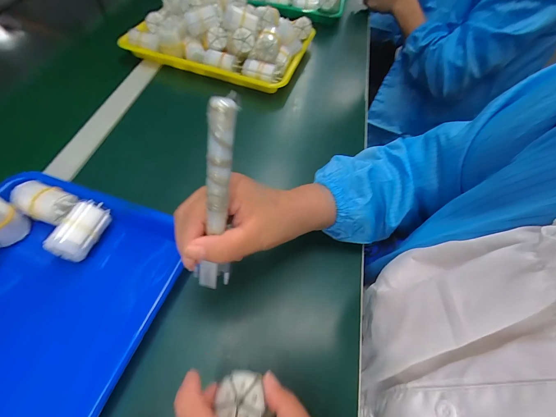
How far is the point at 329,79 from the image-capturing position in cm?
88.9

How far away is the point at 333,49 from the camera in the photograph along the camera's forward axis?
78.1 cm

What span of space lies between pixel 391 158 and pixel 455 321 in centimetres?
21.3

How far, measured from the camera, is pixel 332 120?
3.857 ft

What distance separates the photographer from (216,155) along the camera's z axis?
0.610 feet

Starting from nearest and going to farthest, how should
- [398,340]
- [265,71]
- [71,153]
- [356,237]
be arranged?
[398,340], [356,237], [265,71], [71,153]

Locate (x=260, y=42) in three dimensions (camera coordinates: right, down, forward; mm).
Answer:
(-31, -287, 487)

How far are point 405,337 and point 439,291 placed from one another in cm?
4.5

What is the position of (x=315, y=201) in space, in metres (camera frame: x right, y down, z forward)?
(0.038, -0.007, 0.284)

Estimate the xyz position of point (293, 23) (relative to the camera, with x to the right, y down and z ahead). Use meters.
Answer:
(0.033, -0.387, 0.591)

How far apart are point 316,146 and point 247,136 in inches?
14.73

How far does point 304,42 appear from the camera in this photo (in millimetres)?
597

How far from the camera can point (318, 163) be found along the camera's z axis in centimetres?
149.0

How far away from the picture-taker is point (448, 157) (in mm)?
283

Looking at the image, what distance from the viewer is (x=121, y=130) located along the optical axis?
2.231 ft

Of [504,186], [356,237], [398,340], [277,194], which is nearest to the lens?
[504,186]

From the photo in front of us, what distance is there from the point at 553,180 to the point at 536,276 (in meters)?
0.059

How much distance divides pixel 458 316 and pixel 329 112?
3.412ft

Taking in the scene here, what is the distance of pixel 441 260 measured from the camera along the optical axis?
0.693ft

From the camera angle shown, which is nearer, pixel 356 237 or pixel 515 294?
pixel 515 294

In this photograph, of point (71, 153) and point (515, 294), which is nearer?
point (515, 294)

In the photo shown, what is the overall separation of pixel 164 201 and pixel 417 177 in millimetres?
689

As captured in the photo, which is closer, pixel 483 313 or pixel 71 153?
pixel 483 313
